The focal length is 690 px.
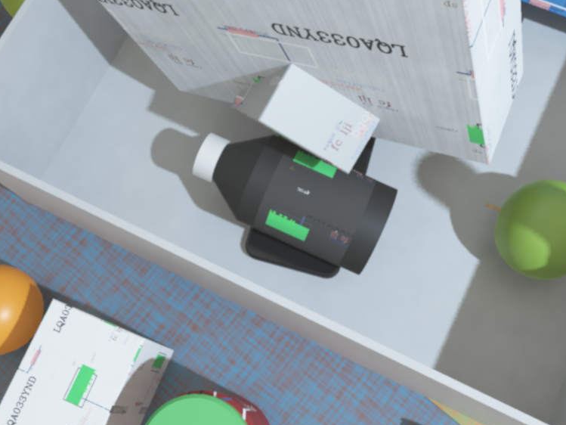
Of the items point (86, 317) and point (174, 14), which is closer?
point (174, 14)

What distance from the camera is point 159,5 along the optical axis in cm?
36.3

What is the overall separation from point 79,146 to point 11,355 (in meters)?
0.158

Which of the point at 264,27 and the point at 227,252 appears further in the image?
the point at 227,252

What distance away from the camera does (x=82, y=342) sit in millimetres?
401

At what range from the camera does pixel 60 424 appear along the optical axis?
38.8 cm

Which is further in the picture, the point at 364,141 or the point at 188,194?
the point at 188,194

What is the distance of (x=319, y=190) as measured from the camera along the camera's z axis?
419mm

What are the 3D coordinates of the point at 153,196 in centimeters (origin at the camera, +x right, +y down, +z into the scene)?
(-9.5, -1.2, 50.2)

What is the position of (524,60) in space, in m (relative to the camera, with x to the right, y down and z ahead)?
(0.180, -0.113, 0.511)

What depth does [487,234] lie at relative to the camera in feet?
1.561

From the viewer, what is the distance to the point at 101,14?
49.5 cm

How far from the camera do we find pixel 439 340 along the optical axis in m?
0.458

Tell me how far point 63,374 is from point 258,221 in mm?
146

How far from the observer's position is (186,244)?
490 mm

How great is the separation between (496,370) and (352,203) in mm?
150

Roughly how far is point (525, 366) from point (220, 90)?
26.9 centimetres
